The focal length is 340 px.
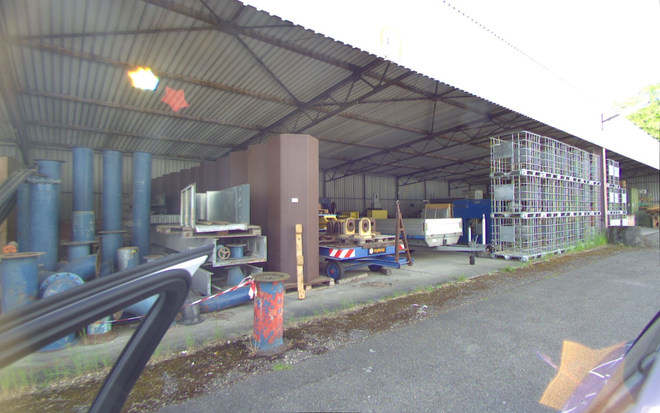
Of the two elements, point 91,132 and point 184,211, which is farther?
point 91,132

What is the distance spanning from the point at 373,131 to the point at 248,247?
11.3 meters

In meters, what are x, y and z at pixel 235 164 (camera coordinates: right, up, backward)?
(-2.00, 0.82, -7.62)

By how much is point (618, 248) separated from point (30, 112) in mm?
20414

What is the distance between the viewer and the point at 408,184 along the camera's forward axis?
94.1 feet

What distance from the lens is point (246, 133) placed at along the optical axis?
14.8 meters

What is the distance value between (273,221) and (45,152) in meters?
13.5

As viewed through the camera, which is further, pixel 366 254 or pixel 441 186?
pixel 441 186

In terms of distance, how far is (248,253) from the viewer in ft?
19.0

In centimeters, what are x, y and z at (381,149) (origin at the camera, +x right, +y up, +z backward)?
(312, 281, -1901)

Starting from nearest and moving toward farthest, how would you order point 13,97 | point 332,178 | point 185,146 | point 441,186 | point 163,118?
point 13,97 < point 163,118 < point 185,146 < point 332,178 < point 441,186

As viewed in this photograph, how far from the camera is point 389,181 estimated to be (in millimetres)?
27275

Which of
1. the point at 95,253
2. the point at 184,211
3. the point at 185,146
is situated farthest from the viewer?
the point at 185,146

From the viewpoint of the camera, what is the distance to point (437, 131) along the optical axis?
1613 centimetres

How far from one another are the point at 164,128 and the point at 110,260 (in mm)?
9175

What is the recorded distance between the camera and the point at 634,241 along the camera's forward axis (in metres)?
13.1

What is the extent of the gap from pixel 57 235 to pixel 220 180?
145 inches

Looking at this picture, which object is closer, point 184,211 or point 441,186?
point 184,211

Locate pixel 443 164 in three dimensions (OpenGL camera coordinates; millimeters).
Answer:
(8439, 2629, -24372)

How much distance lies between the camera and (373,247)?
22.5ft

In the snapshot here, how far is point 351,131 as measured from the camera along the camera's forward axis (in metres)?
15.6

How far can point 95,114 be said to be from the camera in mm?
11650

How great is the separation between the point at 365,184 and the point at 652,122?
34.8m
